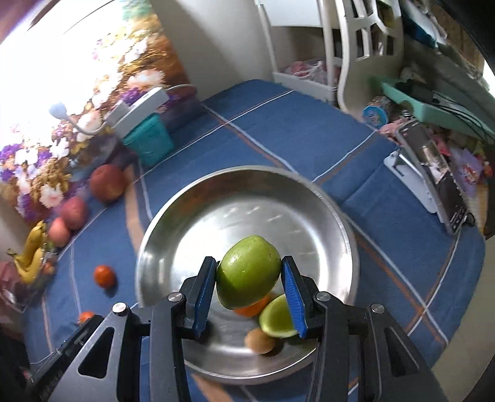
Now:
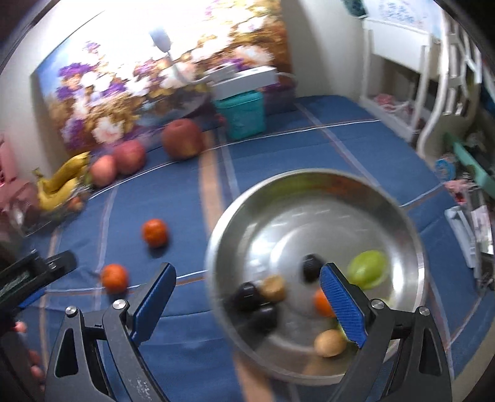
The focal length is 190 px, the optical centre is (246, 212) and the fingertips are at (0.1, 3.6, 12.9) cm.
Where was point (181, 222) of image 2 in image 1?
[120, 260]
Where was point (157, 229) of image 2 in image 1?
[103, 274]
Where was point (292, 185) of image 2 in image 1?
[194, 198]
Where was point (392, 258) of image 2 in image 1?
[312, 238]
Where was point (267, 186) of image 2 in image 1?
[170, 208]
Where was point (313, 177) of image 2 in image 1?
[211, 183]
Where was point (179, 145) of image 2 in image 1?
[104, 191]
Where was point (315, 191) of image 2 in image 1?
[217, 195]
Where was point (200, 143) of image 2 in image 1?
[123, 181]
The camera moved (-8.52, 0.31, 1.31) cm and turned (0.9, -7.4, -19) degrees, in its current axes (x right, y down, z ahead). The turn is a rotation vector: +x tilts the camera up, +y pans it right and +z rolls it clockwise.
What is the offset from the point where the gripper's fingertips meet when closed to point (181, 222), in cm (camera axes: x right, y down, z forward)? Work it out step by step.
Match in image 1: (120, 260)
Lens distortion: too large to triangulate
Depth ≈ 24.6 cm
Right of the camera ≈ -8.9 cm
Down from the camera ≈ 1.3 cm
Offset = (right, down, depth) - fingertips = (-8.9, 1.3, 24.6) - (0.1, 3.6, 12.9) = (-9.0, -2.3, 11.7) cm
Between the fingers? no
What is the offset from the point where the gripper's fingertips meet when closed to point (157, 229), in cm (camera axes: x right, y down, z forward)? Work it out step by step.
Match in image 1: (103, 274)
Lens distortion: too large to triangulate
Depth ≈ 21.8 cm
Right of the camera ≈ -11.2 cm
Down from the camera ≈ 2.1 cm
Offset = (right, down, depth) - fingertips = (-11.2, 2.1, 21.8) - (0.1, 3.6, 12.9) = (-11.3, -1.5, 8.9) cm
Between the fingers? no
